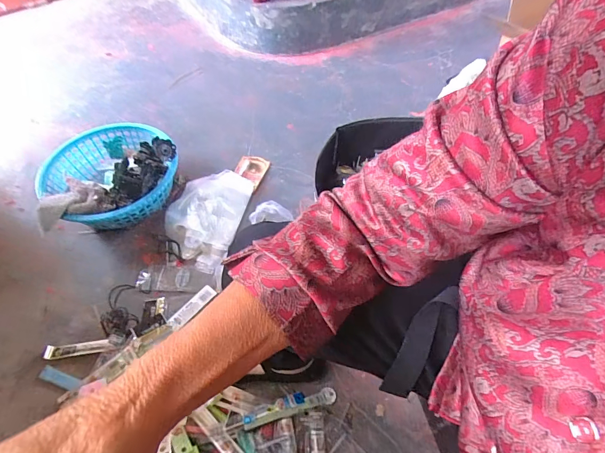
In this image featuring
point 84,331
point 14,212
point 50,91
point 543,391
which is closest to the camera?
point 543,391

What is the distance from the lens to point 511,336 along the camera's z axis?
0.649ft

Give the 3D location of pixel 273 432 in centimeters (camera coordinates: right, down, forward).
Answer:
(-5.1, 36.1, 61.7)

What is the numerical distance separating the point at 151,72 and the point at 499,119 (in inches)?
53.75

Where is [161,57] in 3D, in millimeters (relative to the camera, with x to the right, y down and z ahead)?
(-529, -637, 1326)

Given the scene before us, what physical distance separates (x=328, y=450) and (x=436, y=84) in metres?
1.20

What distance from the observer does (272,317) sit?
0.22 metres

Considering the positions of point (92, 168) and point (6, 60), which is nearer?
point (92, 168)

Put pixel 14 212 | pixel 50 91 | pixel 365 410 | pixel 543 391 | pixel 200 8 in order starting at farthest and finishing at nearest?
1. pixel 200 8
2. pixel 50 91
3. pixel 14 212
4. pixel 365 410
5. pixel 543 391

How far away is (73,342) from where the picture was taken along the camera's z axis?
0.74 metres

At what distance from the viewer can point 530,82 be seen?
0.561ft

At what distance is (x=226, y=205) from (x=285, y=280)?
705 mm

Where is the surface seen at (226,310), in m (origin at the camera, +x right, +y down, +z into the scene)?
(-0.046, 0.051, 0.213)

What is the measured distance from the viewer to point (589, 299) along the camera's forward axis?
161mm

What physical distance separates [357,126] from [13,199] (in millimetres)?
965

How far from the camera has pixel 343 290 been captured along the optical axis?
0.26 m

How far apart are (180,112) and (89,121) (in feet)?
1.00

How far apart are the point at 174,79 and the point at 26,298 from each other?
2.738ft

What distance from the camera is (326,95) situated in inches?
46.90

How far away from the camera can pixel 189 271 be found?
81.4 cm

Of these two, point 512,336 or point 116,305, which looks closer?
point 512,336

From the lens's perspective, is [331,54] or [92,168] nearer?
[92,168]

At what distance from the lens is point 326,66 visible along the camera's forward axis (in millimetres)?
1320
